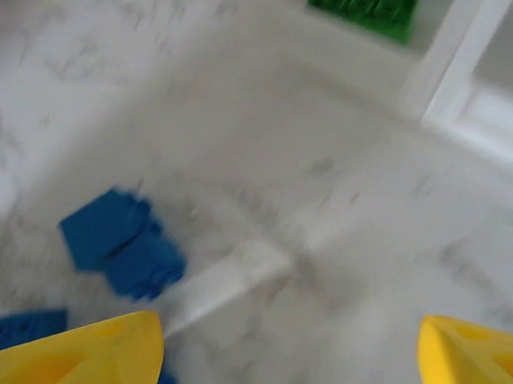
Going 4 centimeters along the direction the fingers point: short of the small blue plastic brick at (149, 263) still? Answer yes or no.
Yes

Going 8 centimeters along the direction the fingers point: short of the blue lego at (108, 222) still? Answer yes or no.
Yes

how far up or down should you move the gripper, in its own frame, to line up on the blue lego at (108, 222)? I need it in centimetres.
The TCP, moving up or down in the gripper's own frame to center on the blue lego at (108, 222), needs to go 3.0 centimeters down.

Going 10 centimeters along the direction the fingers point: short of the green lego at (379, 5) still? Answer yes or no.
Yes

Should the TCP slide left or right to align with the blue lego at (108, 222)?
Left!

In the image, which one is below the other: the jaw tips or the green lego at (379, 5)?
In the image, the jaw tips are below the green lego at (379, 5).

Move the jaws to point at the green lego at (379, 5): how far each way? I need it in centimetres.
5.1 centimeters to the right and 7.7 centimeters up to line up with the green lego at (379, 5).

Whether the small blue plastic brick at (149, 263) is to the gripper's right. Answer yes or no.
No

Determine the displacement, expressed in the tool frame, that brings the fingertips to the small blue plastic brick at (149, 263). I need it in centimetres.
In the end effector's own frame, reaching the small blue plastic brick at (149, 263) takes a move of 7.3 centimeters to the left, 4.5 centimeters down and 9.0 centimeters forward.

